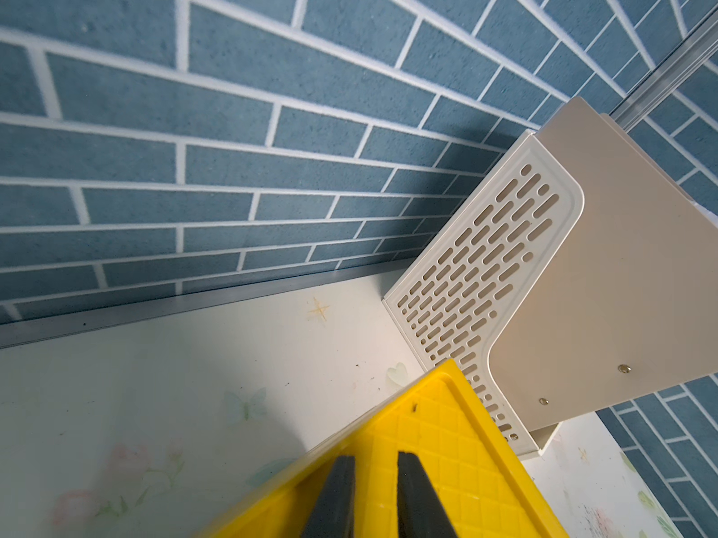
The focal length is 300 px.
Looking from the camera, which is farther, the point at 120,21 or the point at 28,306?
the point at 28,306

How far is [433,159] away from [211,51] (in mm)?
259

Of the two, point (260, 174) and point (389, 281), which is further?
point (389, 281)

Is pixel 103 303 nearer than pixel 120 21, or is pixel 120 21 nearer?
pixel 120 21

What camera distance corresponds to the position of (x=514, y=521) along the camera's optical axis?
0.354 ft

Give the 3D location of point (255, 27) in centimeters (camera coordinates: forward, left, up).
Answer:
(19.4, 6.2, 13.5)

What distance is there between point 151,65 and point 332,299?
28.7 cm

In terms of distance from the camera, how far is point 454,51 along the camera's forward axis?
273 millimetres

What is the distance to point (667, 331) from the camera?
0.237 meters

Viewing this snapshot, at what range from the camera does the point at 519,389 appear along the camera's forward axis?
0.339 meters

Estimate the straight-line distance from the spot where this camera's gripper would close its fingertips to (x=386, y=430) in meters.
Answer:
0.017

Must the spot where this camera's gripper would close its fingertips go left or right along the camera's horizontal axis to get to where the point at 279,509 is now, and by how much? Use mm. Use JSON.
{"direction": "left", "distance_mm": 28}

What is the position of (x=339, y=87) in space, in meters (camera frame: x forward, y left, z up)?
(0.249, 0.014, 0.134)

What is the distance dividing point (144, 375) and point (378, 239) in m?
0.323

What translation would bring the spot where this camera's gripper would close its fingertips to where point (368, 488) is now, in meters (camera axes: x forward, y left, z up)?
(0.004, 0.002, -0.012)

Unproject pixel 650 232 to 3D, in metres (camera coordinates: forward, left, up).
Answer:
(0.230, -0.234, 0.027)

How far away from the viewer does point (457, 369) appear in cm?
12.9

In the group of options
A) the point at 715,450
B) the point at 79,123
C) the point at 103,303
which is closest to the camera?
the point at 79,123

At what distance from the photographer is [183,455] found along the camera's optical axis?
0.259m

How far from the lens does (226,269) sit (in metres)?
0.360

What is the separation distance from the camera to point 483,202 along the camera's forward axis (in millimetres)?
320

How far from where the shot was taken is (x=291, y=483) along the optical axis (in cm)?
9.0

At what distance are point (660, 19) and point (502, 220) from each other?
335mm

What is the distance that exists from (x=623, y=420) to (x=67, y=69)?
2.828 feet

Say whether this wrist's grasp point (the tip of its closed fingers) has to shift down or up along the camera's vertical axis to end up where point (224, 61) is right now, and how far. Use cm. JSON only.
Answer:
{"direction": "up", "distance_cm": 17.7}

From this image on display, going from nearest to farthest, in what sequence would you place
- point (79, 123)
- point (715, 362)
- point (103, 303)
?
point (79, 123) < point (715, 362) < point (103, 303)

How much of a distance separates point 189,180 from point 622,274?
0.369 m
